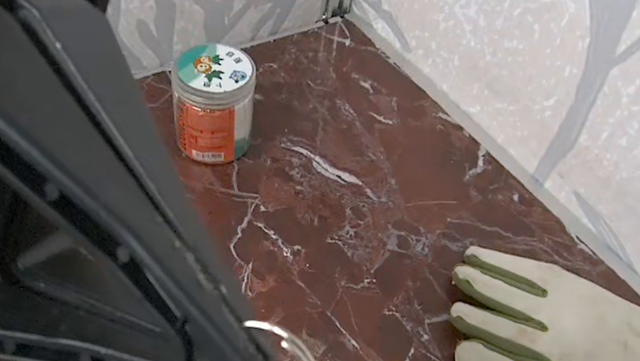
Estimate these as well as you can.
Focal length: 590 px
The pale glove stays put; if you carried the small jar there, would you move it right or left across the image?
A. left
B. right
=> B.
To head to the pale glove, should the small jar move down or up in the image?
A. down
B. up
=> A.
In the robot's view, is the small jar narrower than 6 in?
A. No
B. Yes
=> B.
